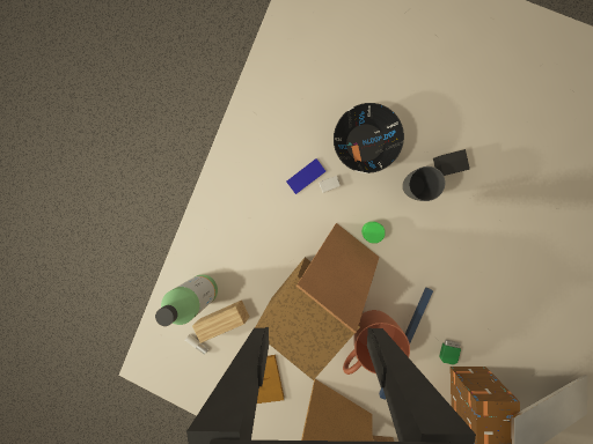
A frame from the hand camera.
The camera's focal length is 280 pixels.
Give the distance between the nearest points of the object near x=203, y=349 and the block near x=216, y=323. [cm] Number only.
2.0

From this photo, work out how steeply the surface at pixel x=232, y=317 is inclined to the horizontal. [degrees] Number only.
1

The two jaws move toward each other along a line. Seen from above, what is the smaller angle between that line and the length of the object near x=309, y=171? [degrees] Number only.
37

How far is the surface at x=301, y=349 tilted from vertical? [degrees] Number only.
90

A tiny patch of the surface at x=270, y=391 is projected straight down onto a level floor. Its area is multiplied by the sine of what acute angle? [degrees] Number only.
90

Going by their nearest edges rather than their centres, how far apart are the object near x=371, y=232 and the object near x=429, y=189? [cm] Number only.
6.7

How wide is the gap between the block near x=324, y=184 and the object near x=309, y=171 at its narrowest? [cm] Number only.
0.9

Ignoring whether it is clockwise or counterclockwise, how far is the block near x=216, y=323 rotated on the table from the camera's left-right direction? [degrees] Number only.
26

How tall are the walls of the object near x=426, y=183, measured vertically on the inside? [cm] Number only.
6.9

